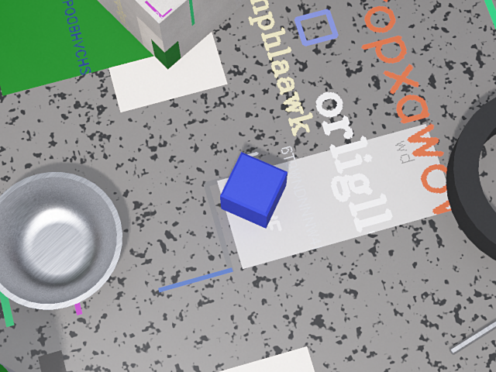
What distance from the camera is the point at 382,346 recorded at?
57.5 centimetres

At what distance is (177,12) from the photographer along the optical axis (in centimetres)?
57.4

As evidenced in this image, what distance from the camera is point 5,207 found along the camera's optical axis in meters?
0.580

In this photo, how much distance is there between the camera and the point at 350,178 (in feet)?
1.984

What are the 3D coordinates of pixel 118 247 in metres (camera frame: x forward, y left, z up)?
(0.567, 0.071, -0.034)

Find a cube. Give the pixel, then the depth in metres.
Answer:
(253, 190), 0.573 metres

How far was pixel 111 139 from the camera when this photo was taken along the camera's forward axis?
61.3 centimetres

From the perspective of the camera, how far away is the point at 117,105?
619 millimetres

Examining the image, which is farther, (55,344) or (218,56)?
(218,56)

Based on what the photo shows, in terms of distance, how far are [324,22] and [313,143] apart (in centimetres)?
7.9

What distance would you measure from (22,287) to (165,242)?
0.084 m

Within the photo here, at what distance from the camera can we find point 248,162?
578 millimetres

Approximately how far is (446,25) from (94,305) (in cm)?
27.0

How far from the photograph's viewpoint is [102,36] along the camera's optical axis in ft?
2.076

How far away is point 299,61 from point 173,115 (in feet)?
0.273

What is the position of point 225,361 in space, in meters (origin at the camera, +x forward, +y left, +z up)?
(0.573, 0.012, -0.097)
